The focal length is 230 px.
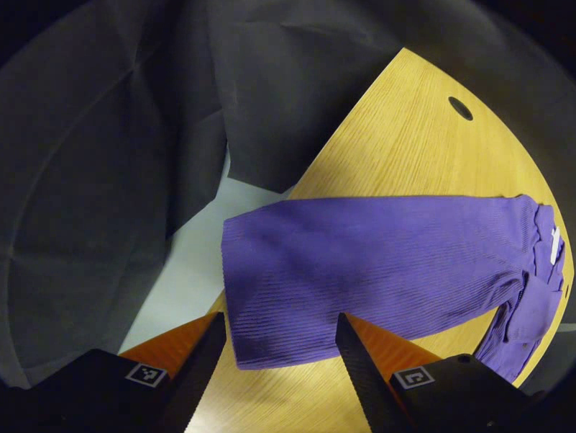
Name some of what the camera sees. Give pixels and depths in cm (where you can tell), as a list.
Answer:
- white tag [555,246]
- purple garment [380,267]: 16.6 cm
- wooden bench [416,152]: 20.7 cm
- sleeve [528,318]

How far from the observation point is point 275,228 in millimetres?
157

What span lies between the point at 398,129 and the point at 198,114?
527 millimetres

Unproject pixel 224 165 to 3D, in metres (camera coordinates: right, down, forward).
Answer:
(-0.235, -0.220, 0.823)

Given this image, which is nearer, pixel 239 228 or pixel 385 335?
pixel 385 335

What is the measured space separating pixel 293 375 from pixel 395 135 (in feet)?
0.884

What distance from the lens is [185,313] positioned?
682 mm

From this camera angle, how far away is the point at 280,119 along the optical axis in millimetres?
575

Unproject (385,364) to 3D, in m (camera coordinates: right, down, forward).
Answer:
(0.044, 0.072, 0.074)

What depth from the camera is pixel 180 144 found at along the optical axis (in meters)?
0.534

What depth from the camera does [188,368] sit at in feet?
0.231

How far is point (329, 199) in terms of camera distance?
6.65 inches

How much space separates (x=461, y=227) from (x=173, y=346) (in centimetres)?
26.9

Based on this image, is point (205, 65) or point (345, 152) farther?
point (205, 65)

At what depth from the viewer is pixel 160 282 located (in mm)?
684

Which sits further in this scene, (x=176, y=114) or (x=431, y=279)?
(x=176, y=114)

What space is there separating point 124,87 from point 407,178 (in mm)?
439

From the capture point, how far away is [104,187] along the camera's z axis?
28.8 centimetres
